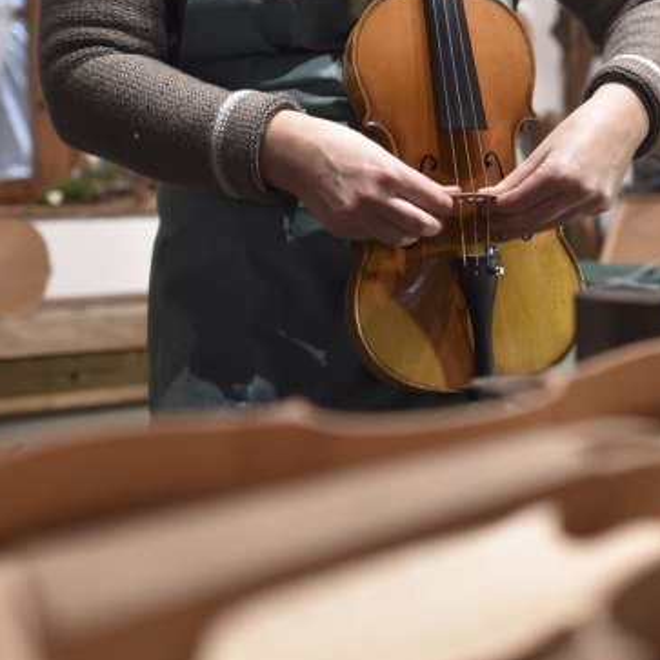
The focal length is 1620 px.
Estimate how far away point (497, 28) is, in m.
1.594
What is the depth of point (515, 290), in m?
1.532
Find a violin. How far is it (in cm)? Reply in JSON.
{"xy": [453, 137], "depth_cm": 155.1}
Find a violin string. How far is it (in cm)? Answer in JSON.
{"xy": [460, 26], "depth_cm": 155.3}
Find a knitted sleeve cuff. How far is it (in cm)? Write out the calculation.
Location: (246, 140)
Endpoints: (233, 195), (257, 91)
Span in pixels = sqrt((257 - 233)**2 + (195 - 91)**2) = 107 px
True span ~ 9.1 cm
Depth = focal length * true span / span in pixels = 1620 * 9.1 / 107 = 137.8 cm
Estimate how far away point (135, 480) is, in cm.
84.1
